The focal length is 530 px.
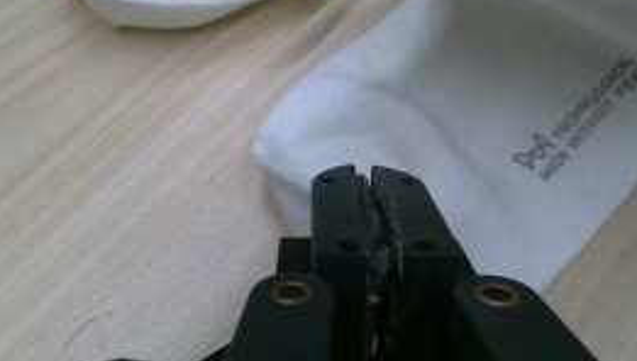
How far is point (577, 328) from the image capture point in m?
0.113

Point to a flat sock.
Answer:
[533, 76]

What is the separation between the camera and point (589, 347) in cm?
11.1

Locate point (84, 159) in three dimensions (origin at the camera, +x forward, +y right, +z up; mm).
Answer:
(141, -63, 6)

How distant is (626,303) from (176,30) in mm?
141

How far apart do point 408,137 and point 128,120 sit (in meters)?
0.078

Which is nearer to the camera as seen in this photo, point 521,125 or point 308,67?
point 521,125

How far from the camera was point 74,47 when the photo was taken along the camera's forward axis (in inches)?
6.37

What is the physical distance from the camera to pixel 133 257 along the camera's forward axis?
4.97 inches

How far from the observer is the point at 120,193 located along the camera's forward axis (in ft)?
0.443

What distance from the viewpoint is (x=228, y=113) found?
14.6cm

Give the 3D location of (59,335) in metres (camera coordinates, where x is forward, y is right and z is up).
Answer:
(0.117, -0.058, -0.035)

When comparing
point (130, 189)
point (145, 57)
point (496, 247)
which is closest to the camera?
point (496, 247)

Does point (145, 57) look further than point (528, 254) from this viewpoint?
Yes

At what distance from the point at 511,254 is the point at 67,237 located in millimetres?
104

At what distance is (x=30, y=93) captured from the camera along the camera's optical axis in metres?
0.153

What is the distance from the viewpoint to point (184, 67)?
0.511 ft

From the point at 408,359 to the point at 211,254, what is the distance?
6.6 cm
